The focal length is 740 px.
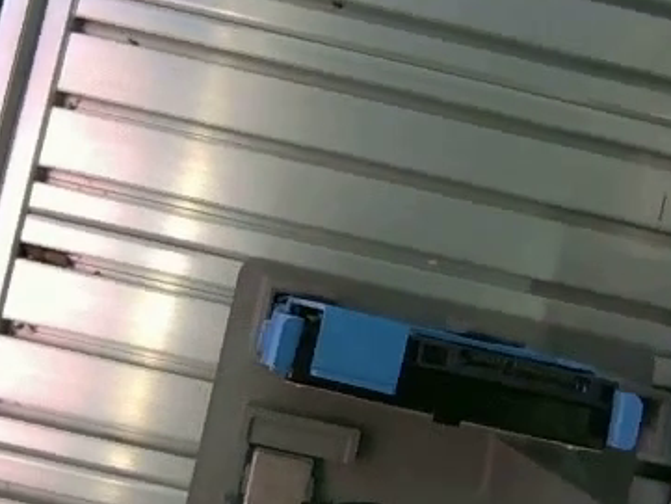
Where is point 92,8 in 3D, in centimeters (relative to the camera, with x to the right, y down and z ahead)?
(-12.6, -12.6, 37.4)

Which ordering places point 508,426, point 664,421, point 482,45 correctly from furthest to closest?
point 482,45 → point 664,421 → point 508,426

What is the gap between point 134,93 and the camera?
1.230 ft

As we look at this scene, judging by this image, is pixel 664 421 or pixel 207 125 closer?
pixel 664 421

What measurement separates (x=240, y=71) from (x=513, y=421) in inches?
9.25

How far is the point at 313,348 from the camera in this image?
0.218 metres

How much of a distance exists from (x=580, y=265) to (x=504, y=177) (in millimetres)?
60

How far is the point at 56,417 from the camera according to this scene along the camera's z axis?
0.367 metres

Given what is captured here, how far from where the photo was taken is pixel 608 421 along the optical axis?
0.749 feet

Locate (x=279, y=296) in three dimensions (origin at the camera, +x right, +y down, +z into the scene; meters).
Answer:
(-0.028, 0.022, 0.360)

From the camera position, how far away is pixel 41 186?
0.367 m

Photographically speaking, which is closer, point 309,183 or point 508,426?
point 508,426

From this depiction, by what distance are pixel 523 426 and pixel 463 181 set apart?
18.4cm

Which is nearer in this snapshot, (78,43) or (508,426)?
(508,426)

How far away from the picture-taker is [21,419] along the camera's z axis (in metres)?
0.366

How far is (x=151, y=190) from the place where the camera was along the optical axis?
0.374 metres

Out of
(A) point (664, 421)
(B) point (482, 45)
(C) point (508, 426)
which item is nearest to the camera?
(C) point (508, 426)

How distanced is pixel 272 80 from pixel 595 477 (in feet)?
0.856

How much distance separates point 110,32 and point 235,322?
16.6cm

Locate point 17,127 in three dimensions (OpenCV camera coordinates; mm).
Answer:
(-165, -65, 371)

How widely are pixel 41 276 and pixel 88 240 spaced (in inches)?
1.16

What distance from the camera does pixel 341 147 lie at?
15.07 inches

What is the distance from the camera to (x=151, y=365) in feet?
1.214
